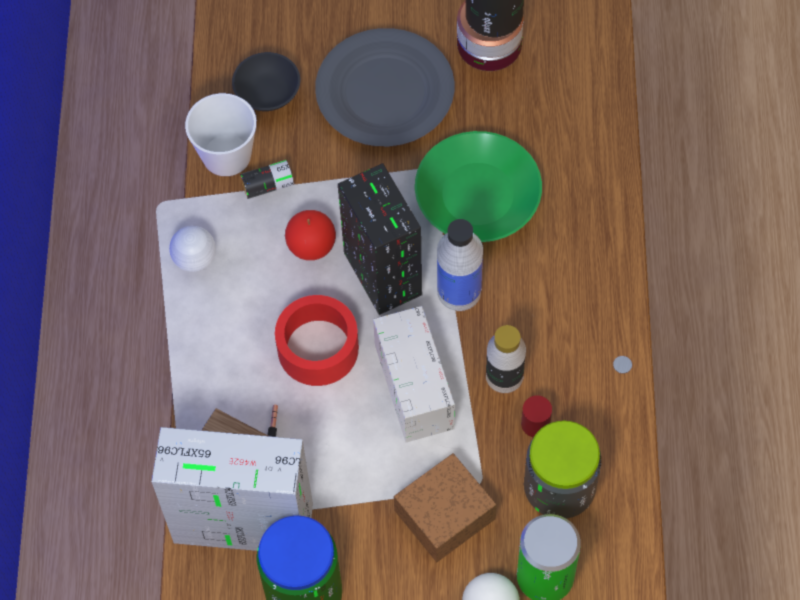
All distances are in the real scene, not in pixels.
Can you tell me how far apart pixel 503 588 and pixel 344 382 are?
0.340m

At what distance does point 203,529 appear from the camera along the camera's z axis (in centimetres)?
223.9

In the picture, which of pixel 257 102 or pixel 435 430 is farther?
pixel 257 102

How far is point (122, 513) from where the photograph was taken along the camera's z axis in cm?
308.3

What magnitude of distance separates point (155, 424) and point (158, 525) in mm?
171

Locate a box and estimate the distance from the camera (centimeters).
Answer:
(381, 238), 226.7 centimeters

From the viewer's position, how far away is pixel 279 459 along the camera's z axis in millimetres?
2123

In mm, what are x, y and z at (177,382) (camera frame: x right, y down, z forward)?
(-269, 100, 2384)

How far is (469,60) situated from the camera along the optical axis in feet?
8.412

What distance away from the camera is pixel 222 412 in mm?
2287

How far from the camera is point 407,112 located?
2.544 metres

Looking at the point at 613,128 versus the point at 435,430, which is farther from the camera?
the point at 613,128

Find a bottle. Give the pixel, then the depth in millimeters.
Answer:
(459, 266), 2318 millimeters

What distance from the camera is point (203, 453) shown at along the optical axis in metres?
2.128

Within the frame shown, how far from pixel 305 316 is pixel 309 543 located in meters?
0.361

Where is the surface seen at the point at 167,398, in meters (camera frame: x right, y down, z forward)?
(-0.373, 0.158, 3.168)

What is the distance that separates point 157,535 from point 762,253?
3.578 feet

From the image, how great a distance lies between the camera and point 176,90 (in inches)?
134.91
